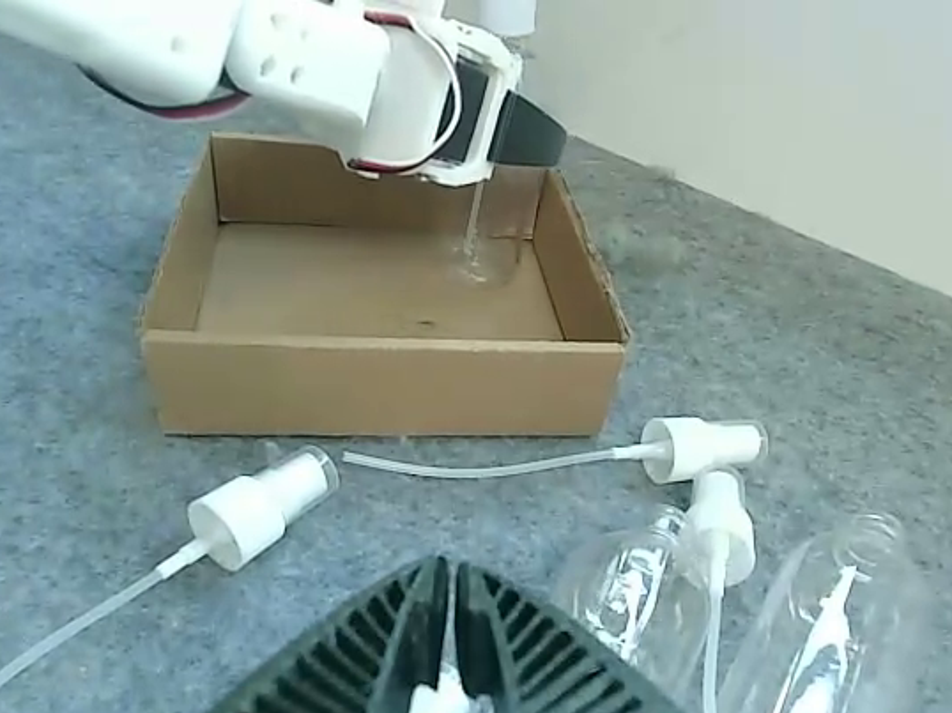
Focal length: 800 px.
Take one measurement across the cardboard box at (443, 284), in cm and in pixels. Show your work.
Real size ≈ 15.5 cm
Opposite edges: (153, 284), (609, 284)
Size in pixels = 609 - 153 = 456 px
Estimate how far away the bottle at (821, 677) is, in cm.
23.9
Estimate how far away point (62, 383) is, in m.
0.278
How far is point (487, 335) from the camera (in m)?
0.328
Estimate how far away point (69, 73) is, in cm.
46.8
